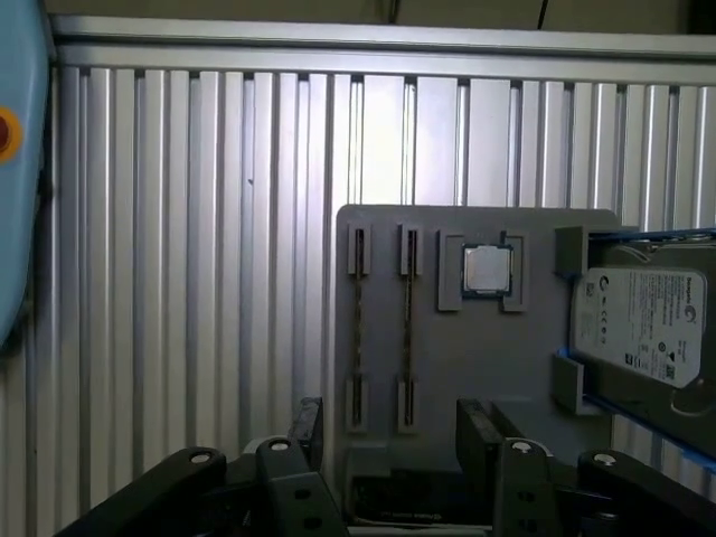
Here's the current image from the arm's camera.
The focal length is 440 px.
range to point 585,264 = 286 millimeters.
range to the ram at 407,324 = 320 millimeters.
range to the tabletop at 169,280 = 324 millimeters.
range to the gray holder at 470,358 = 324 millimeters.
range to the processor at 488,269 = 311 millimeters.
